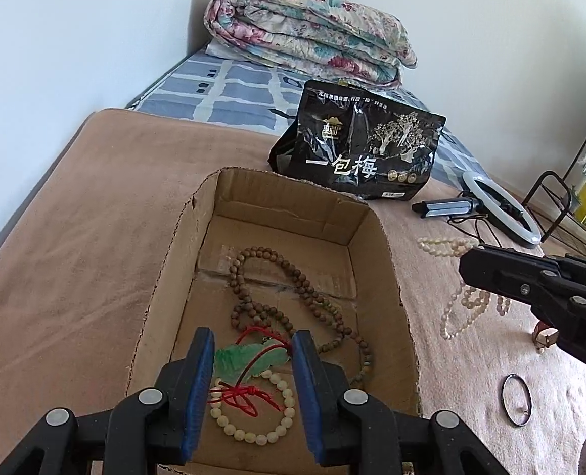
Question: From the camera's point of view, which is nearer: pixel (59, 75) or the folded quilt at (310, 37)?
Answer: Pixel (59, 75)

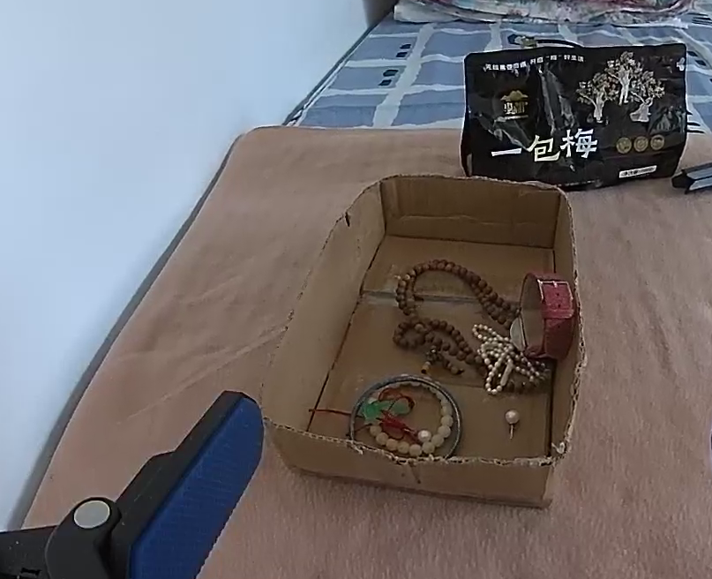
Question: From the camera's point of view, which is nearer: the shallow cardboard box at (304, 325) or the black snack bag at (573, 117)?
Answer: The shallow cardboard box

